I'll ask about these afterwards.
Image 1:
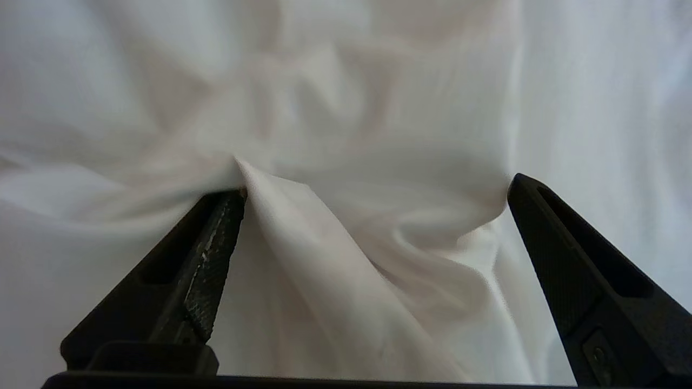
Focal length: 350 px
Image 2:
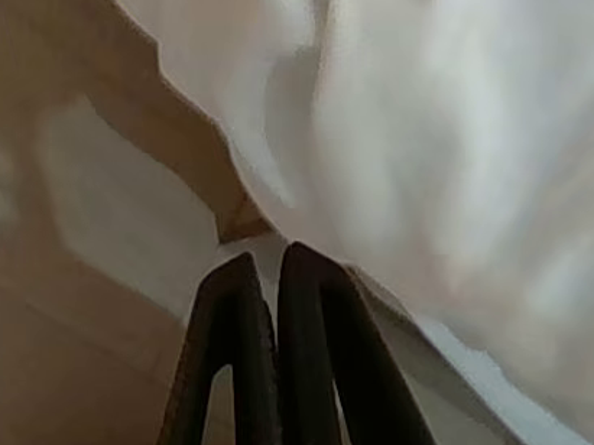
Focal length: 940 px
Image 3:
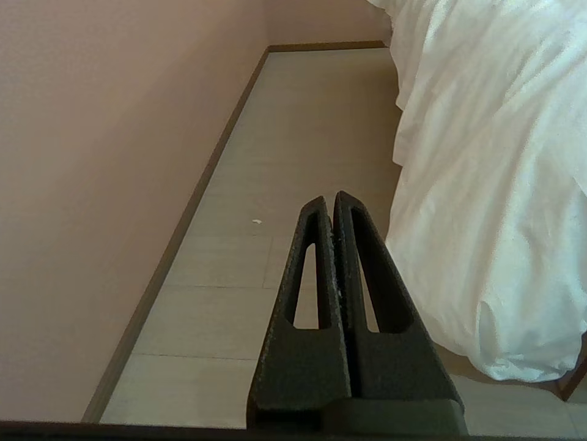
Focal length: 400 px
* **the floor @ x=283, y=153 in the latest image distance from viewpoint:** 1488mm
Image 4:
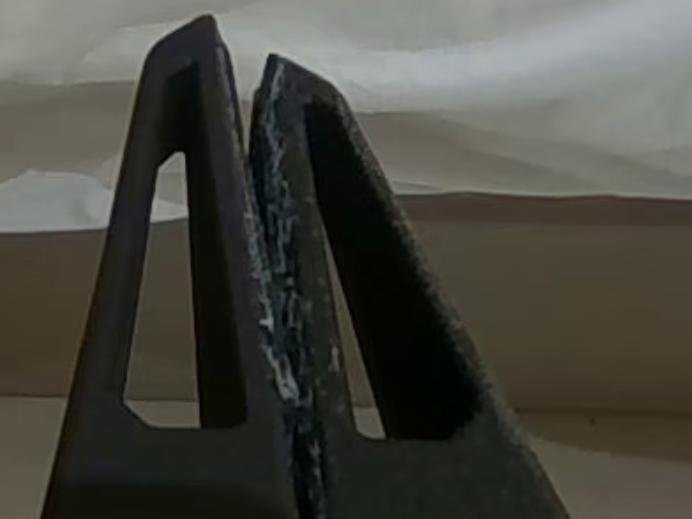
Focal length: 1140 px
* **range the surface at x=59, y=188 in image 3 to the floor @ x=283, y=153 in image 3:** 914mm
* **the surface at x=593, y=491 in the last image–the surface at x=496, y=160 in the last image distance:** 412mm
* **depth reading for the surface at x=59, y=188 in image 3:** 668mm
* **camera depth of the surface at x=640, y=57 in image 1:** 204mm
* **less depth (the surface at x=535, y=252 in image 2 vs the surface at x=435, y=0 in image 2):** the surface at x=435, y=0 in image 2
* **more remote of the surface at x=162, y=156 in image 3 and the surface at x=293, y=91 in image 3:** the surface at x=293, y=91 in image 3
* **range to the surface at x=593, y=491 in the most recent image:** 883mm
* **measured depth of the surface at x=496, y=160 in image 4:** 547mm
